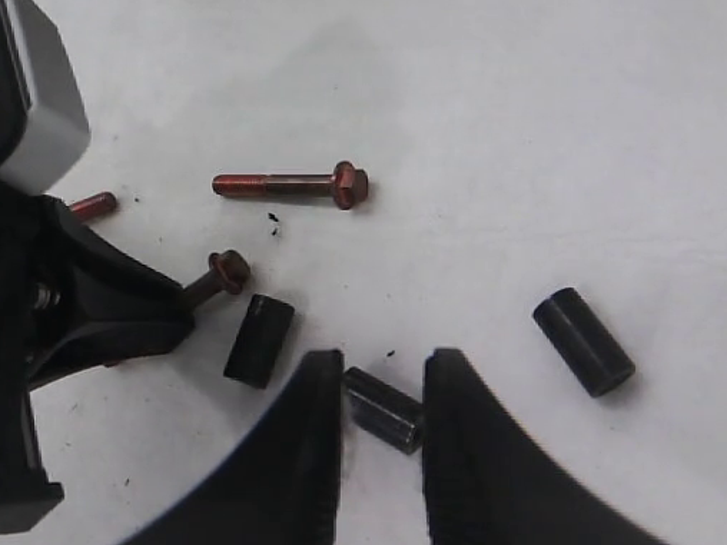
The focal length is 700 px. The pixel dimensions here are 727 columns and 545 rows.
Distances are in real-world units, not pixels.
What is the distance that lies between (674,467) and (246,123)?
22.2cm

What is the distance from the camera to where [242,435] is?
27.6 cm

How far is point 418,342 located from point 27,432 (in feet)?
0.430

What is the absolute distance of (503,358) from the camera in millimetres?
251

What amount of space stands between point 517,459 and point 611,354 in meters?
0.155

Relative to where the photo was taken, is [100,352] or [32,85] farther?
[100,352]

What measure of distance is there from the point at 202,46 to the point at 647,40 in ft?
0.684

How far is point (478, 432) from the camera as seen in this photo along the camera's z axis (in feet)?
0.296

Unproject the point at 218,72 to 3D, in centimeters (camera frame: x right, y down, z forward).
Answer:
(-7.1, -9.8, 33.8)

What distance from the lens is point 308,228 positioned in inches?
11.60

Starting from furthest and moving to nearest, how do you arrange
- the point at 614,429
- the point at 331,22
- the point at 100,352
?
the point at 331,22 > the point at 100,352 > the point at 614,429

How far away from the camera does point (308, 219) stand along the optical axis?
0.970 ft

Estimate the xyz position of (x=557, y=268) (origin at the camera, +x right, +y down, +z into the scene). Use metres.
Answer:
(0.071, -0.002, 0.254)

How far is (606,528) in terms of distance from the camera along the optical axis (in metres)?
0.071

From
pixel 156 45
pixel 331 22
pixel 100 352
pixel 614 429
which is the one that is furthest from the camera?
pixel 156 45

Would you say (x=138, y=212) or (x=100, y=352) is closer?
(x=100, y=352)

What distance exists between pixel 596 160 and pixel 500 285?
6.0 cm

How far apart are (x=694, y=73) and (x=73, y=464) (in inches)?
11.39

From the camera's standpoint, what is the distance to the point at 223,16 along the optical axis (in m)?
0.348

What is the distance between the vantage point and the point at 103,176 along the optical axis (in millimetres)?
340

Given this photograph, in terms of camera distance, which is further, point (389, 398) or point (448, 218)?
point (448, 218)

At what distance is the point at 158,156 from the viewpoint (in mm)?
333

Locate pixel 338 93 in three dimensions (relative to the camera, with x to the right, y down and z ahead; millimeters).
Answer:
(-11, -80, 310)
